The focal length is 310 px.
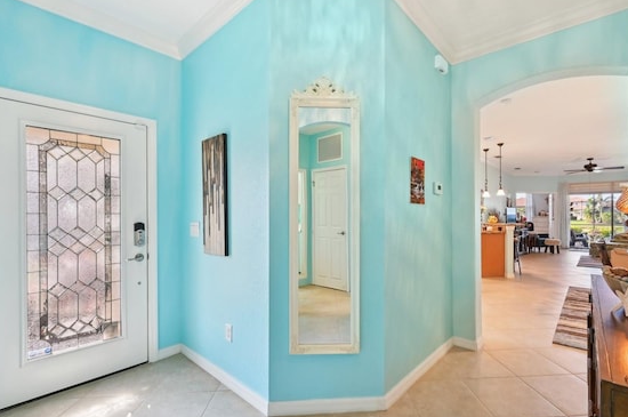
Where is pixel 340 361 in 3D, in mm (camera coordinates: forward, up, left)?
(2057, -1019, -185)

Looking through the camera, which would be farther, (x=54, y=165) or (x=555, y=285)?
(x=555, y=285)

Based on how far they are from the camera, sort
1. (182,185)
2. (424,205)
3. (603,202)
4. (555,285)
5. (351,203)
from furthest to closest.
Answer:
1. (603,202)
2. (555,285)
3. (182,185)
4. (424,205)
5. (351,203)

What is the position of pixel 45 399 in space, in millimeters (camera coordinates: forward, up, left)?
(2314, -1348, 1885)

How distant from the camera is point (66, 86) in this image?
96.7 inches

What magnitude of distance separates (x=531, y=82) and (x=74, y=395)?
4.34 m

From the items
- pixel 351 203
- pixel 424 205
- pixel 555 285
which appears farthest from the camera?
pixel 555 285

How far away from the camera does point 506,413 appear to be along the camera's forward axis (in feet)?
6.40

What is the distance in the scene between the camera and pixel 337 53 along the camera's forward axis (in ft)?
6.81

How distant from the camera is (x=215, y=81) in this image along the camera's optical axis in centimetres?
262

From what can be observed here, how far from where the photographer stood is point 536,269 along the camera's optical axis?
6.95 meters

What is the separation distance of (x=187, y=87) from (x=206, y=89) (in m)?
0.34

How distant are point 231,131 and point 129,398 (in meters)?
2.05

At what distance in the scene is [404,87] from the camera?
231 centimetres

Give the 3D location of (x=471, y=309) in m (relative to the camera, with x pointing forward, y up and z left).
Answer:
(2.90, -0.97, -1.52)

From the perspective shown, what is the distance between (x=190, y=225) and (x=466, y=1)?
2879 millimetres

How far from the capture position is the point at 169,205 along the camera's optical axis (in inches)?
117

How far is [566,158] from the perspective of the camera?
25.5ft

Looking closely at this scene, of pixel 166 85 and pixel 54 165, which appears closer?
pixel 54 165

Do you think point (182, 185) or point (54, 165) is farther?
point (182, 185)

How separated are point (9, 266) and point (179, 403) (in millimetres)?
1458

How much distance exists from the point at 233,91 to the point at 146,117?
3.11 ft

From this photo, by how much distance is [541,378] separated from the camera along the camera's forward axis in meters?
2.35
